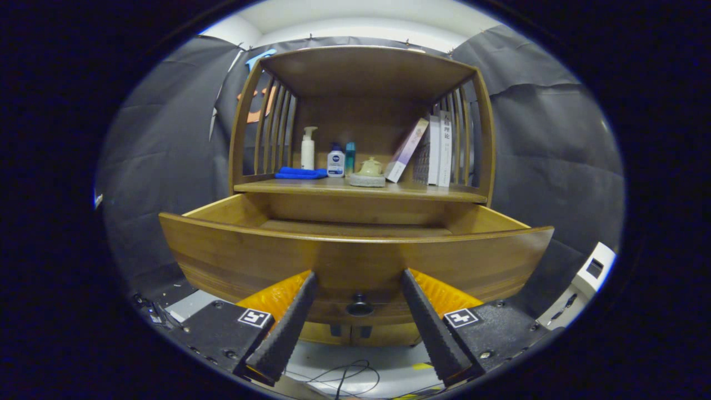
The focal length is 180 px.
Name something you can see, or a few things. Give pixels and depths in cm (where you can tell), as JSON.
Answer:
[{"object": "folded blue cloth", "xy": [301, 173], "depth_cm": 50.2}, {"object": "countertop", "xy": [433, 191]}, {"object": "small white-and-blue bottle", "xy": [335, 161], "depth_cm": 60.0}, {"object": "white pump bottle", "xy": [308, 148], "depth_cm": 55.3}]

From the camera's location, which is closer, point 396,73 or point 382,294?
point 382,294

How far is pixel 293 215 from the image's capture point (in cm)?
43.5

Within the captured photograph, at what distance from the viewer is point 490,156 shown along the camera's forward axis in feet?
0.957

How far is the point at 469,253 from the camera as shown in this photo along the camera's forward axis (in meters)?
0.136

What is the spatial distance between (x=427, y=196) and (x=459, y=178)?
0.220 metres

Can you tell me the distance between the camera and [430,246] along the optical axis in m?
0.132

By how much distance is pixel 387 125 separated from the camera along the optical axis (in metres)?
0.604

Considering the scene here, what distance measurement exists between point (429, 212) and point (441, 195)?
0.449ft

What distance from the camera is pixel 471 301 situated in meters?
0.076

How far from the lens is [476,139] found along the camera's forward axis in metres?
0.798

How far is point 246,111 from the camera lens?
0.919 feet

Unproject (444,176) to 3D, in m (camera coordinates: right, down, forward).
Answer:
(0.247, -0.089, 0.483)

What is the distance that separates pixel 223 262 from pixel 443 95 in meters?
0.718

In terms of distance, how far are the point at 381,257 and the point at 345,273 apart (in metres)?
0.034

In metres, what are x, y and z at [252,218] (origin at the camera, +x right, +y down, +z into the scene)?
(-0.242, 0.040, 0.347)

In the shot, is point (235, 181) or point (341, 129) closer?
point (235, 181)

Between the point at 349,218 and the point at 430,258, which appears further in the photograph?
the point at 349,218
